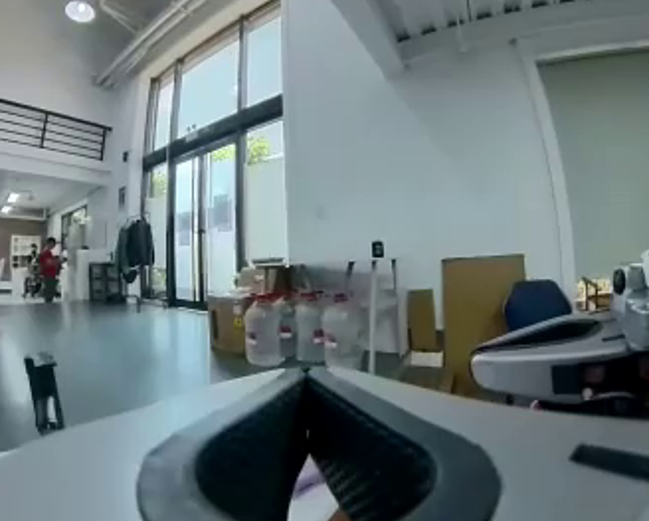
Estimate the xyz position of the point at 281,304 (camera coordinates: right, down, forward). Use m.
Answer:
(-0.328, 0.344, 2.324)

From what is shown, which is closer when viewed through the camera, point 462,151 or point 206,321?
point 462,151

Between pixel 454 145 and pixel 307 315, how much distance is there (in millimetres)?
1726

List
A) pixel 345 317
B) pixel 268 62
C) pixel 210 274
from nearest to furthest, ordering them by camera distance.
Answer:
pixel 345 317
pixel 268 62
pixel 210 274

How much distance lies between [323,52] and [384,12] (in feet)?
3.070

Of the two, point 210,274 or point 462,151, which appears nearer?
point 462,151

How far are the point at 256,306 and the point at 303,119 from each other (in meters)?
1.872

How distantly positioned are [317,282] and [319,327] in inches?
17.09

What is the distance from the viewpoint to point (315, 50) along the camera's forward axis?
264.5 centimetres

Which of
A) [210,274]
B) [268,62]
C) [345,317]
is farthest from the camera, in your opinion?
[210,274]

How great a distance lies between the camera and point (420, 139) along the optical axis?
2.268 meters

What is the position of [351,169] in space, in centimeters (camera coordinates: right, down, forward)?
(24.7, -80.8, 258.3)

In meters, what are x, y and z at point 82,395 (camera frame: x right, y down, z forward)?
(-1.384, 0.842, 1.390)

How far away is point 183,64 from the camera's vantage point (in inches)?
164.70

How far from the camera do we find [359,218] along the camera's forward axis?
2583 mm

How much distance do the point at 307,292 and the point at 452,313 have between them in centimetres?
112.0

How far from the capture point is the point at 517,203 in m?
1.979

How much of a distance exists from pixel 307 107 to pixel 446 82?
1344 millimetres

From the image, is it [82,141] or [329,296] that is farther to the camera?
[82,141]

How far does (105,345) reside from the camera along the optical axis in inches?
92.40

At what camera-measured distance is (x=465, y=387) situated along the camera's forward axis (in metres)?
1.943

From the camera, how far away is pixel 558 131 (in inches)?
72.84

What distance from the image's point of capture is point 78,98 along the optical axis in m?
4.261
